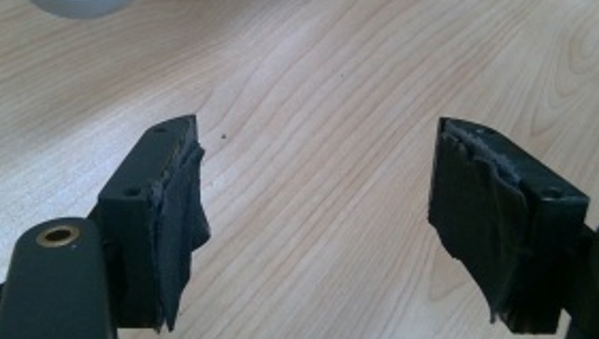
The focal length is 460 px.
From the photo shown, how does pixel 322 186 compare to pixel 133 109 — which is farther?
pixel 322 186

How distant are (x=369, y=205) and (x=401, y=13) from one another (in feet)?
0.403

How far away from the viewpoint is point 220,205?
0.181 metres

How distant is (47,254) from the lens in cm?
6.4

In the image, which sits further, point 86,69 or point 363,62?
point 363,62

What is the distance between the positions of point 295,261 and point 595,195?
0.641 ft

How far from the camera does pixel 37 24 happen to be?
6.90 inches

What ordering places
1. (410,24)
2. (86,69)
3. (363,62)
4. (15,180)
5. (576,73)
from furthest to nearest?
1. (576,73)
2. (410,24)
3. (363,62)
4. (86,69)
5. (15,180)

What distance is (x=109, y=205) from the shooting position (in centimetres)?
7.0

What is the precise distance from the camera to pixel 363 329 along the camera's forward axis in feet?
0.617

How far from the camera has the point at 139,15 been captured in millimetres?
195

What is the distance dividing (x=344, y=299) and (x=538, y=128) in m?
0.168

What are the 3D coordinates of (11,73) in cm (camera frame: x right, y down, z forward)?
(-10.8, -3.6, 16.5)

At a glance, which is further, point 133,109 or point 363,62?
point 363,62

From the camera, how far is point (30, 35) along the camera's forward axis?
17.3 cm

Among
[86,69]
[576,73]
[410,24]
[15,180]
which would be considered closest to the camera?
[15,180]

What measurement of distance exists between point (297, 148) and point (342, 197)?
0.029 meters

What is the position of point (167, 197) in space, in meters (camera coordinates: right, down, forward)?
(-0.022, 0.005, 0.077)

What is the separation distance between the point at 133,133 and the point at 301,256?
82 mm

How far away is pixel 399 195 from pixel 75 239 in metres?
0.171

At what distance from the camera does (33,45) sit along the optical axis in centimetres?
17.2

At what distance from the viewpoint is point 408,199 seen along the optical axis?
22.0cm

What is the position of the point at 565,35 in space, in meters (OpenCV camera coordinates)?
(0.185, -0.094, 0.328)
